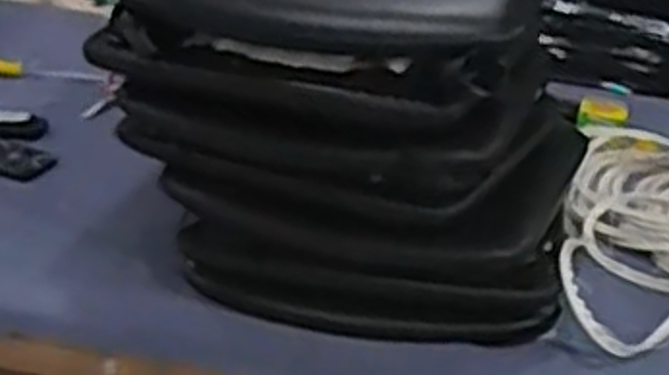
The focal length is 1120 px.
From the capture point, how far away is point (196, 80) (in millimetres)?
1145

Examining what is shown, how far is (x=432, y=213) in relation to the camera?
116.7 cm

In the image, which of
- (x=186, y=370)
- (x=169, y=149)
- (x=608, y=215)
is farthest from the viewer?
(x=608, y=215)

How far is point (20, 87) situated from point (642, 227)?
95.9 cm

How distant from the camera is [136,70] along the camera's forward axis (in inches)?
45.59

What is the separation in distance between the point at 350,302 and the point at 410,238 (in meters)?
0.12

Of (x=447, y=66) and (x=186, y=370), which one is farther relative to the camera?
(x=186, y=370)

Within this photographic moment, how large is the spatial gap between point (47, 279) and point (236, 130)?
311 mm

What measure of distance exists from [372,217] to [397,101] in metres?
0.15

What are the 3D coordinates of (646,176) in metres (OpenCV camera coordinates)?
(0.450, -0.016, 1.609)

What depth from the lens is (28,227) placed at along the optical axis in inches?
53.08

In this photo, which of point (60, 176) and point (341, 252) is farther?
point (60, 176)

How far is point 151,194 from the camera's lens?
4.166 feet

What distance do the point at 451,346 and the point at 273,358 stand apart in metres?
0.21

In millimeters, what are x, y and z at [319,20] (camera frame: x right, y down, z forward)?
(-15, -170, 1127)

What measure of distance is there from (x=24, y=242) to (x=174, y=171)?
235mm

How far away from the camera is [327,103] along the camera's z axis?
111.6 cm

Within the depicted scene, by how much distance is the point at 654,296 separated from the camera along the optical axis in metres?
1.34

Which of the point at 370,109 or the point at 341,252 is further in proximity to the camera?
the point at 341,252

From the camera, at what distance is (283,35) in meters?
1.14

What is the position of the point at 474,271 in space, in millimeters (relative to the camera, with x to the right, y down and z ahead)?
(149, 89, 1191)

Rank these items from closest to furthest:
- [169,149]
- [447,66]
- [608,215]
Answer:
[447,66] < [169,149] < [608,215]

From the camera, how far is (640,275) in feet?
4.53
